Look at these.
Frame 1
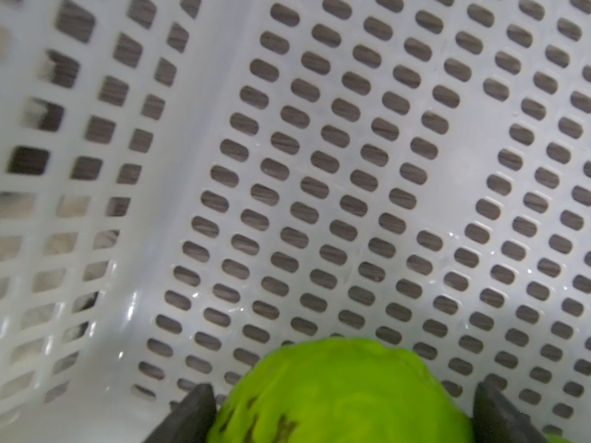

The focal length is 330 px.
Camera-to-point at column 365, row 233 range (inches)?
about 4.8 inches
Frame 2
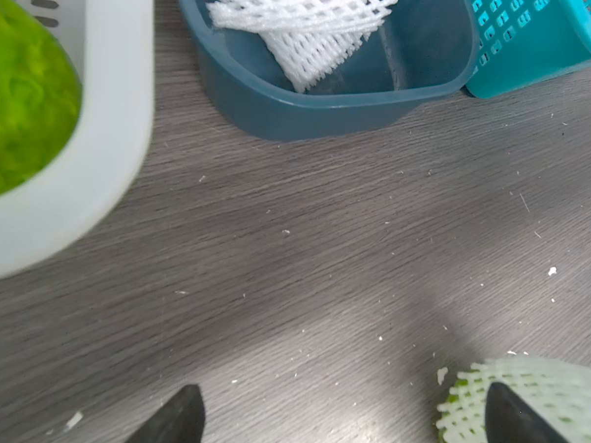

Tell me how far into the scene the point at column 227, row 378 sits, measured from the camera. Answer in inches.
about 6.7 inches
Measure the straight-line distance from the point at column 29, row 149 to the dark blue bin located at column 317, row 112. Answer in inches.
about 4.1 inches
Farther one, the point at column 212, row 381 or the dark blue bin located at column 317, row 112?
the point at column 212, row 381
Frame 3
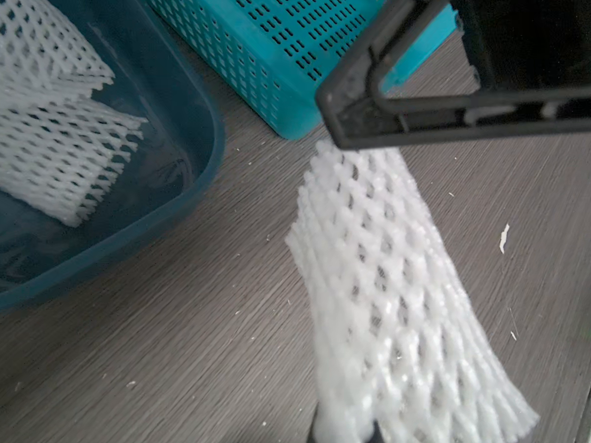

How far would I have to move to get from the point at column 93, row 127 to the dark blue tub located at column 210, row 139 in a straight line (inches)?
about 2.9 inches
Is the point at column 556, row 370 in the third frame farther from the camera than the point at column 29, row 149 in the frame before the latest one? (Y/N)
Y
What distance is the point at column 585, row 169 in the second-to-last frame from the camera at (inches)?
about 11.4 inches
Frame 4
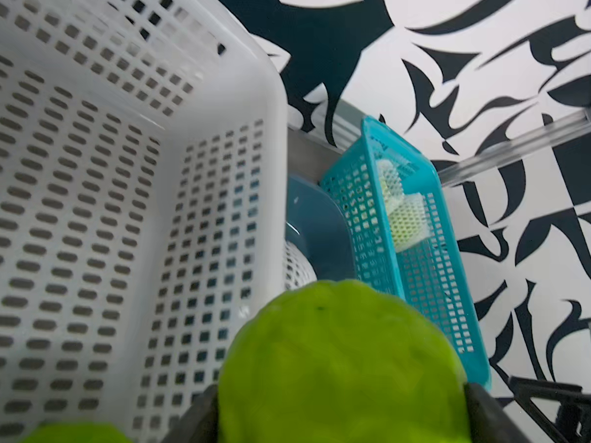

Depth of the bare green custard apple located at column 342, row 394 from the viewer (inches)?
about 2.8 inches
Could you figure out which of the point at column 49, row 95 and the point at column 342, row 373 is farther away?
the point at column 49, row 95
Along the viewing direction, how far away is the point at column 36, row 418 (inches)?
about 7.7 inches
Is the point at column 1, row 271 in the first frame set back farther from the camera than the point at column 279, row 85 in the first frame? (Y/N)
N
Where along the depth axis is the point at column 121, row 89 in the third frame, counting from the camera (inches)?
about 10.1 inches
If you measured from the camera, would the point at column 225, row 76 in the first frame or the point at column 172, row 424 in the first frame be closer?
the point at column 172, row 424 in the first frame
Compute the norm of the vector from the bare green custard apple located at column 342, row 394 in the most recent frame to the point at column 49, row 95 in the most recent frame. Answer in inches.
about 10.7 inches
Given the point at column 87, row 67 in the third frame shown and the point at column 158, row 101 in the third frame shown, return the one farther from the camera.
the point at column 158, row 101 in the third frame shown
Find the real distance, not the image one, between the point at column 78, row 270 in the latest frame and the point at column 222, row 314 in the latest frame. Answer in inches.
about 3.8 inches
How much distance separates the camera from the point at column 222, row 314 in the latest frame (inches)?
about 8.1 inches
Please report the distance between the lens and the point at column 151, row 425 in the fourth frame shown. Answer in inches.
about 8.0 inches
